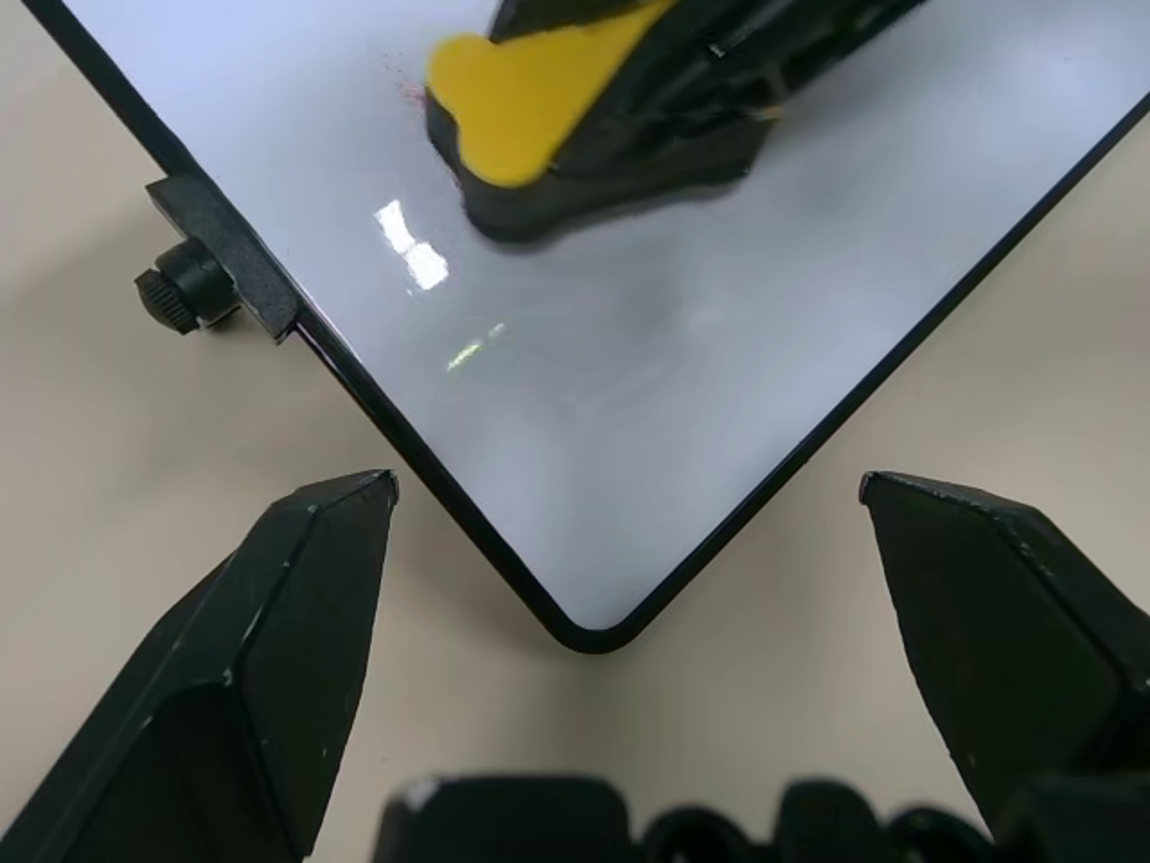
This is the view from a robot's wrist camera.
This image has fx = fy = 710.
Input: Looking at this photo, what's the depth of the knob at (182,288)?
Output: The depth is 121 mm.
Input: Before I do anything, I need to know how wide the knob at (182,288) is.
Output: I'd say 14 mm.
